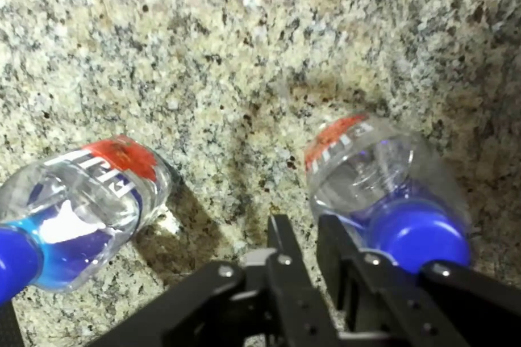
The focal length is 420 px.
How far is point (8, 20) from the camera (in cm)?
31.5
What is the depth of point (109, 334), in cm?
9.5
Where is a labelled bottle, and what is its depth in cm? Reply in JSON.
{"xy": [76, 202], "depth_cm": 20.9}
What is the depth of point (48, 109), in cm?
33.1
